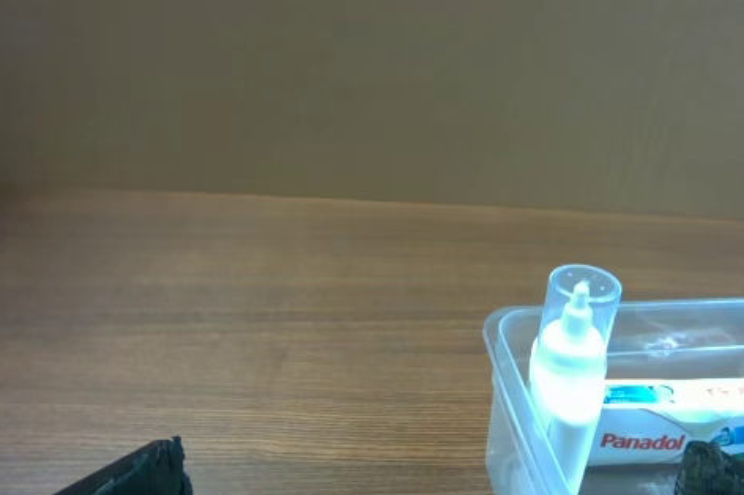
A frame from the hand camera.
The container located at (697, 338) sits on which side of the fingers, left or right? -> right
Am I to the right of the bottle, meaning I should slide left? (Y/N) -> N
What is the projected distance from the fingertips to the bottle along the approach direction? Report lengths in cm. -> 10.8
Does the TCP fall short of the container located at (697, 338) after 50 centimetres along its heading? (Y/N) -> N
